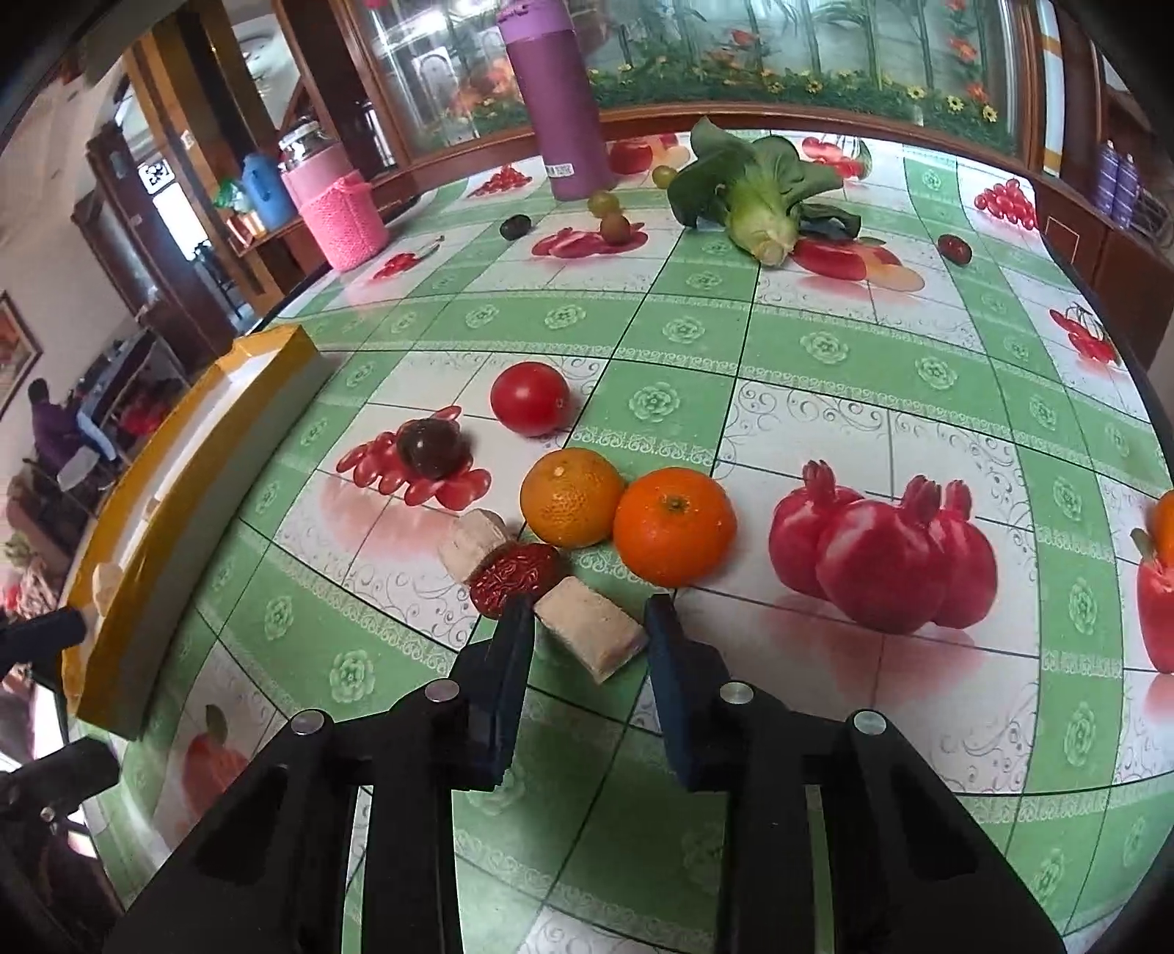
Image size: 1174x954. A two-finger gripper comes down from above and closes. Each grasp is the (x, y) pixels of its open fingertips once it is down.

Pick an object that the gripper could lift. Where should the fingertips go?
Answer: [[516, 481], [583, 368]]

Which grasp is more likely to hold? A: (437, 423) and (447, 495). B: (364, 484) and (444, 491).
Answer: A

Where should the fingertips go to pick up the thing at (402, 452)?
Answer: [[382, 515], [492, 399]]

